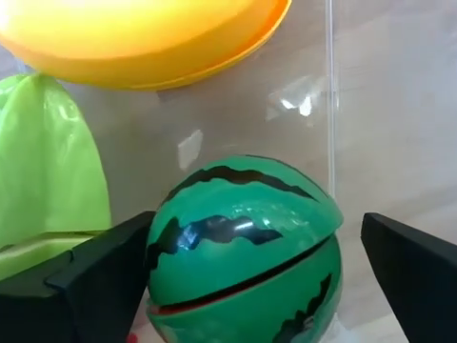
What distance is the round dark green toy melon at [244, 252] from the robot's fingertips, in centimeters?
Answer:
approx 4 centimeters
